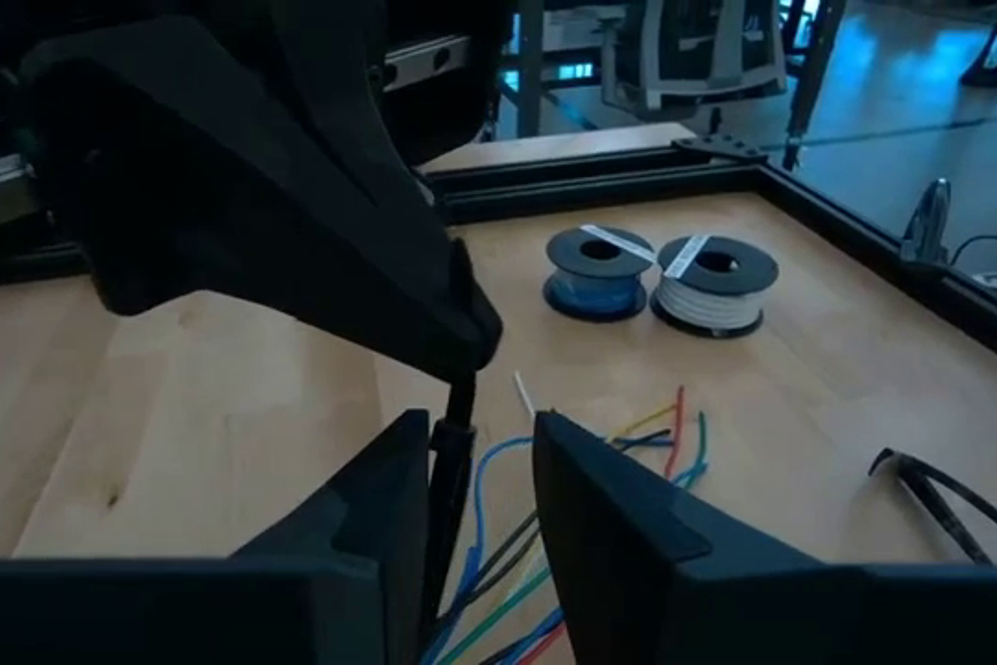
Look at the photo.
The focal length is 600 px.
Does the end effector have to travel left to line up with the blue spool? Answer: no
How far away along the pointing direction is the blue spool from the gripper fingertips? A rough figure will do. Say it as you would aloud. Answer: ten inches
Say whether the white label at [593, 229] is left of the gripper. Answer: no
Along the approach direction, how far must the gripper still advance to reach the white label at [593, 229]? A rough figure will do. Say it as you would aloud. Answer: twelve inches
